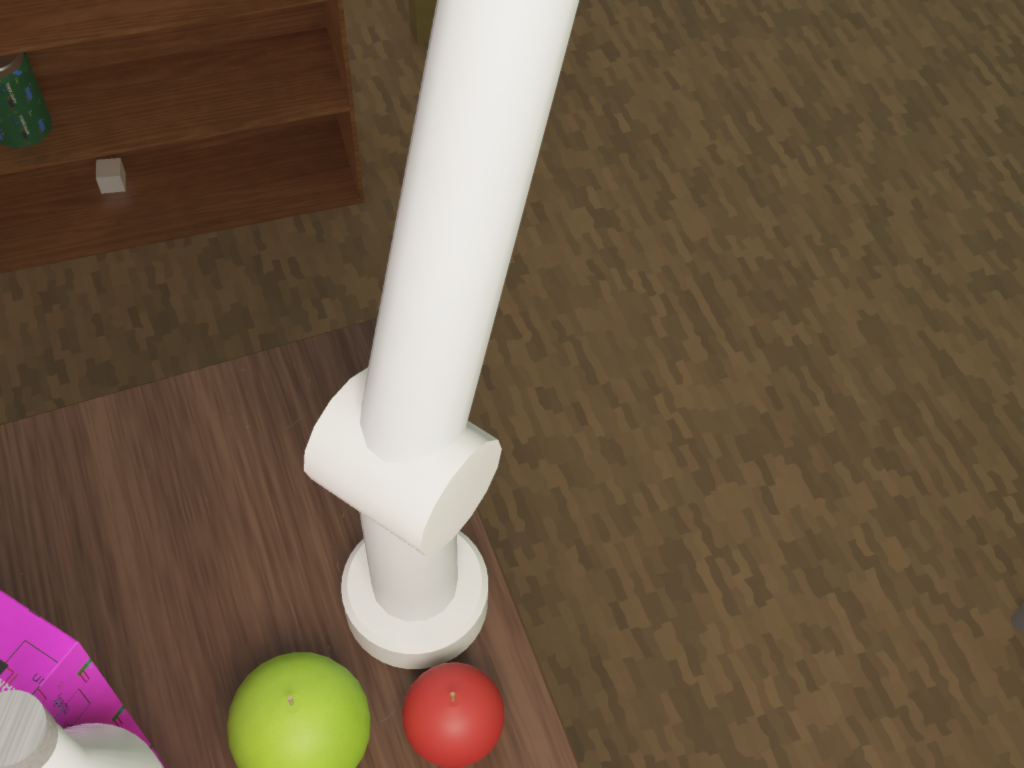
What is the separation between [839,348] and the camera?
1.875 metres

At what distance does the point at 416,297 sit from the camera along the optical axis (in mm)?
589

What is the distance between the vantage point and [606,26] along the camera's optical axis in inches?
86.97

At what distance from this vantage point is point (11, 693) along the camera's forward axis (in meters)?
0.514

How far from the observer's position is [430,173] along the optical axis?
549 mm

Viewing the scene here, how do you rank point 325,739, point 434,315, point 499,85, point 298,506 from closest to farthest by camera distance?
point 499,85
point 434,315
point 325,739
point 298,506

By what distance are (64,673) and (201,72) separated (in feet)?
4.500

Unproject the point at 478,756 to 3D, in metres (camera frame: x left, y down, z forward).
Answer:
(0.020, 0.220, 0.774)

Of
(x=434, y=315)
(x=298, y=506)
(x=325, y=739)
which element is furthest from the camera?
(x=298, y=506)

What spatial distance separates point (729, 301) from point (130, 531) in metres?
1.201

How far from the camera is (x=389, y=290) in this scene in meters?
0.603

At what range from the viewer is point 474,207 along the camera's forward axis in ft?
1.813

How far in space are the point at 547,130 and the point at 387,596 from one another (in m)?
1.401

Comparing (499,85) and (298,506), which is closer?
(499,85)

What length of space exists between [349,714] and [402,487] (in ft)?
0.568

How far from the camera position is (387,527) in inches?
26.61

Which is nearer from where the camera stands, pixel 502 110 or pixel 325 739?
pixel 502 110

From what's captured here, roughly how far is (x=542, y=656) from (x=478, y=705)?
0.866 metres

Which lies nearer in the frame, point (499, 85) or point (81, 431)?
point (499, 85)

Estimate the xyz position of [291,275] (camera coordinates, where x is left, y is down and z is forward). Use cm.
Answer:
(32.2, -15.9, 191.8)

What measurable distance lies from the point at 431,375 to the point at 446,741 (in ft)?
0.844

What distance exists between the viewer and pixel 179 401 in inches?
36.84

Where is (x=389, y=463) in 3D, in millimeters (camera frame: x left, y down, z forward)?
(61, 40, 659)
